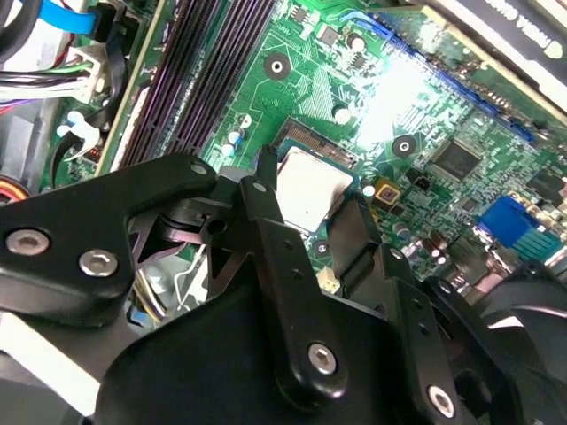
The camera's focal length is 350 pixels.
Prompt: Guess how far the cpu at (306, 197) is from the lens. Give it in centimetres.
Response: 15.2cm

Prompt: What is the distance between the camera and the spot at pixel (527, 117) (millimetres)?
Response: 125mm

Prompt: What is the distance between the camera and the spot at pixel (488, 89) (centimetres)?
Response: 12.1cm

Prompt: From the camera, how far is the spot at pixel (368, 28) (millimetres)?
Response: 139mm

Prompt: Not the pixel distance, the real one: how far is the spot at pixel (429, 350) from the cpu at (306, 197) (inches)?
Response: 3.4in

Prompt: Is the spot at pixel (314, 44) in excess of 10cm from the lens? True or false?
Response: True

